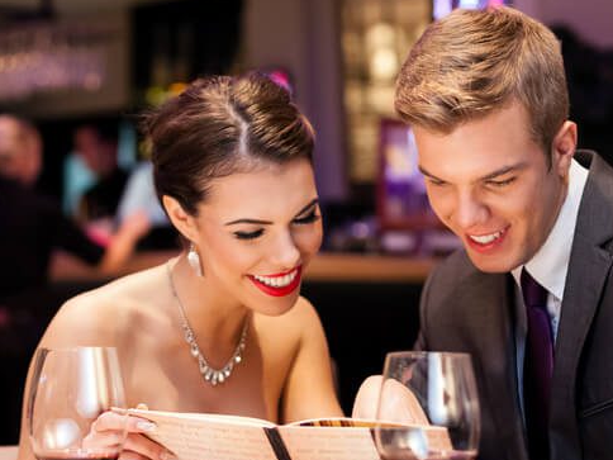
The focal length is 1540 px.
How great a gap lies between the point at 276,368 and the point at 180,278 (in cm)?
24

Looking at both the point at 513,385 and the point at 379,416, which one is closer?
the point at 379,416

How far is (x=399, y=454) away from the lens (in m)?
1.41

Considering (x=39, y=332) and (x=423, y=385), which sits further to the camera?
(x=39, y=332)

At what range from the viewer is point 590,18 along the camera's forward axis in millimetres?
7484

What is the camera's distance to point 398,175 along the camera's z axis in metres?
6.28

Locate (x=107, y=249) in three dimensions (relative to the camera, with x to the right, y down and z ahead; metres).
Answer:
(-0.81, 0.08, 6.21)

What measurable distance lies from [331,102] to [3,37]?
204 cm

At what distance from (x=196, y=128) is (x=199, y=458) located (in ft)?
2.11

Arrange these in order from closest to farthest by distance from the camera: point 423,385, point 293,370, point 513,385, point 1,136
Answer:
point 423,385 < point 513,385 < point 293,370 < point 1,136

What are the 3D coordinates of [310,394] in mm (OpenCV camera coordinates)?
(7, 267, 2484)

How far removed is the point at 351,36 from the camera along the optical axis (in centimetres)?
918

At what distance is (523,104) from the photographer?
71.9 inches

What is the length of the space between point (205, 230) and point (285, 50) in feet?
24.7

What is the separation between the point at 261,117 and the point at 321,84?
7.29 meters

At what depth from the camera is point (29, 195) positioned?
6116 millimetres

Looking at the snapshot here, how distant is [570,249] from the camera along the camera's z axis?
191cm

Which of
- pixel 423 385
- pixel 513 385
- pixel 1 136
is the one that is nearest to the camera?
pixel 423 385

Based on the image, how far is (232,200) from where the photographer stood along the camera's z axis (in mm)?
2136

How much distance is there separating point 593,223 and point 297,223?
17.4 inches

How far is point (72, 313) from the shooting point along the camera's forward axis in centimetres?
223

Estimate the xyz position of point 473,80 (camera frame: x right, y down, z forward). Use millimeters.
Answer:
(194, -174, 1810)

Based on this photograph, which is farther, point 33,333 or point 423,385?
point 33,333
